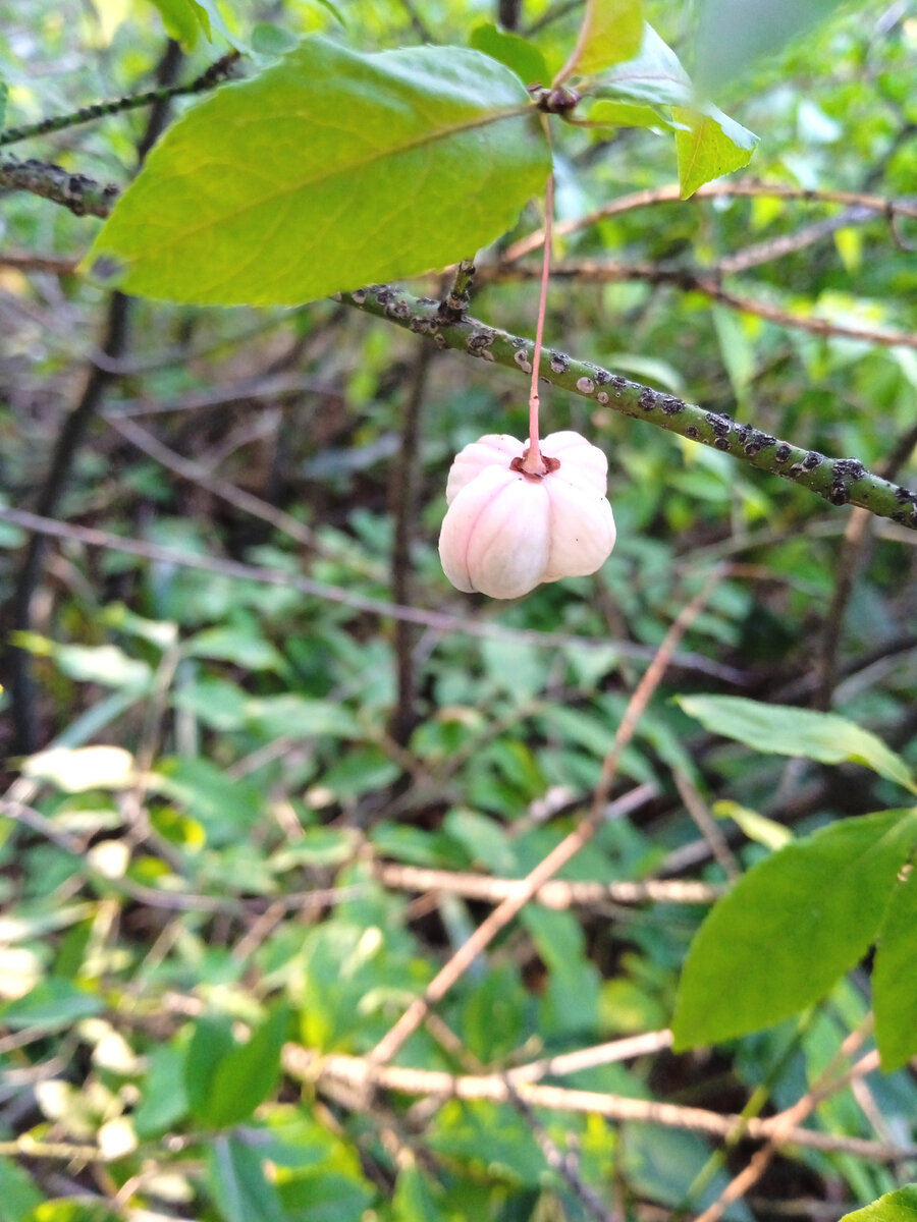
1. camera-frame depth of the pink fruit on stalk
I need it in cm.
7.2 centimetres.
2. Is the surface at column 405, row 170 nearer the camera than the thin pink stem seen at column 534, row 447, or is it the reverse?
The surface at column 405, row 170.
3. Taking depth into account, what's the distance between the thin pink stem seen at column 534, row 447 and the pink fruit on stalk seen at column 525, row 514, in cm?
0.6 centimetres.
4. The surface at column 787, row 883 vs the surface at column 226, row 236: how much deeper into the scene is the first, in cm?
2.5 centimetres.
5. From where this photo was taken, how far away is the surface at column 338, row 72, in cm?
4.8 centimetres.
